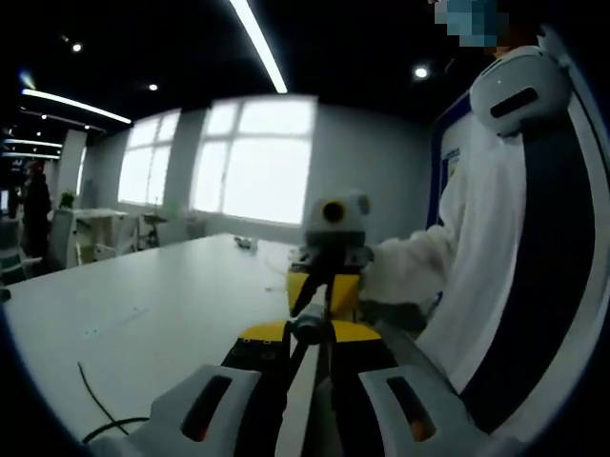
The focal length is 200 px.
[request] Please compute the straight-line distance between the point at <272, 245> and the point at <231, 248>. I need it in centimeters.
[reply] About 50.0 centimeters
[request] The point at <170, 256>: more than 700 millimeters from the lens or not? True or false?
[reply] True
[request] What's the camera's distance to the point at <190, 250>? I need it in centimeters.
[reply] About 128.4 centimeters
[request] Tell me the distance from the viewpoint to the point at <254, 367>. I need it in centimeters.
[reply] About 6.5 centimeters
